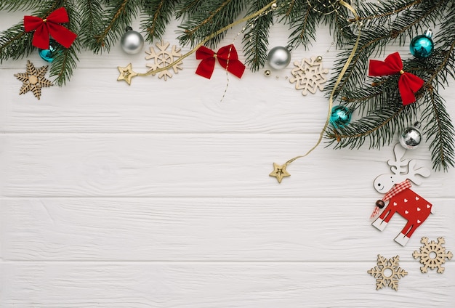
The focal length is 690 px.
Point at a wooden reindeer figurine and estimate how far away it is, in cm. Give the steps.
Location: (401, 195)
Edges: (398, 143), (403, 245)
Size in pixels = √((403 − 398)² + (245 − 143)²) = 102 px
Real size ≈ 13.2 cm
Distance = focal length × real size / size in pixels = 690 × 13.2 / 102 = 89.3 cm
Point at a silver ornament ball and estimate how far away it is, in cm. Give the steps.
Location: (131, 41)
Edges: (128, 27), (134, 54)
Size in pixels = √((134 − 128)² + (54 − 27)²) = 28 px
Real size ≈ 3.5 cm
Distance = focal length × real size / size in pixels = 690 × 3.5 / 28 = 86.2 cm
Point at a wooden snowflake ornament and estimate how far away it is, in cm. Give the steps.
Location: (387, 272)
Edges: (376, 289), (398, 256)
Size in pixels = √((398 − 376)² + (289 − 256)²) = 40 px
Real size ≈ 5.1 cm
Distance = focal length × real size / size in pixels = 690 × 5.1 / 40 = 88.0 cm
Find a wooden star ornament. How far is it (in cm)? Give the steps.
Location: (33, 80)
Edges: (34, 66), (35, 96)
Size in pixels = √((35 − 34)² + (96 − 66)²) = 30 px
Real size ≈ 3.9 cm
Distance = focal length × real size / size in pixels = 690 × 3.9 / 30 = 89.7 cm
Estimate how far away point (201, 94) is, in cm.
89.1
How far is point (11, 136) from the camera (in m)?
0.890
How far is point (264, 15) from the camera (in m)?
0.867
